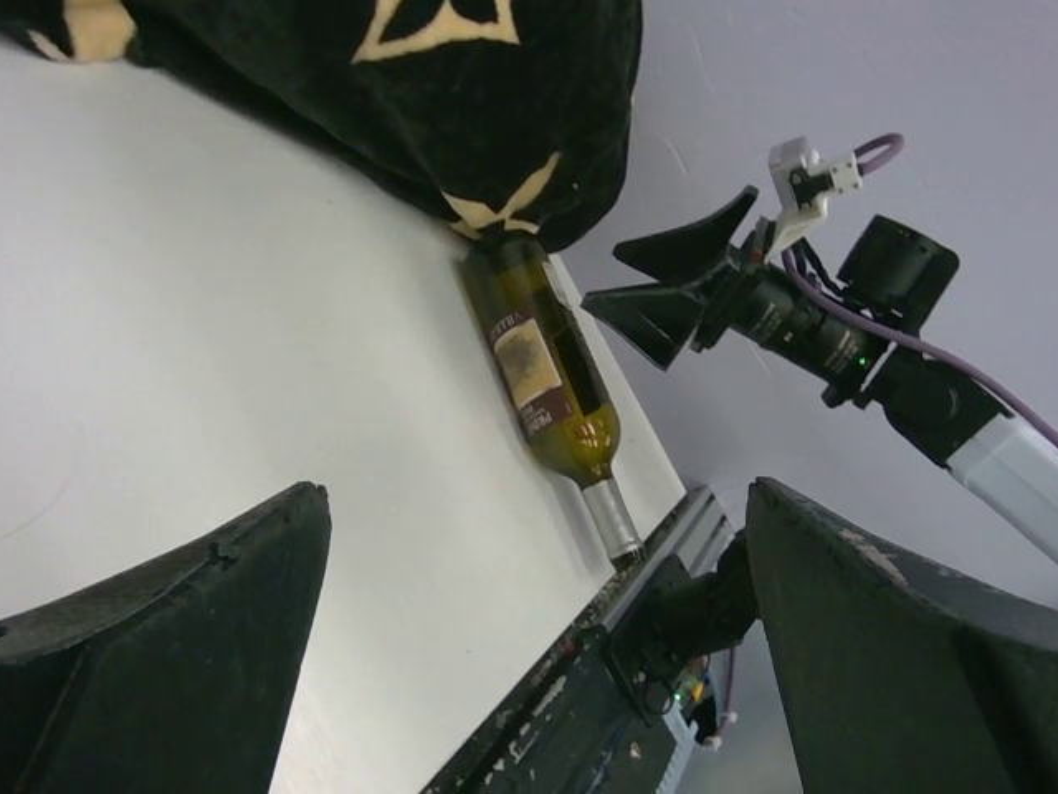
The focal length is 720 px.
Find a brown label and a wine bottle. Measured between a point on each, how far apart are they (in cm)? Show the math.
Brown label: at (519, 346), depth: about 58.1 cm
Wine bottle: at (554, 384), depth: about 56.8 cm
Offset in the image plane: about 4.2 cm
Depth offset = 58.1 - 56.8 = 1.3 cm
Total distance = sqrt(offset in the image plane^2 + depth offset^2) = sqrt(4.2^2 + 1.3^2) = 4.4 cm
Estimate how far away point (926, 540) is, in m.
0.81
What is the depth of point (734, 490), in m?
0.89
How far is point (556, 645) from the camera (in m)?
0.50
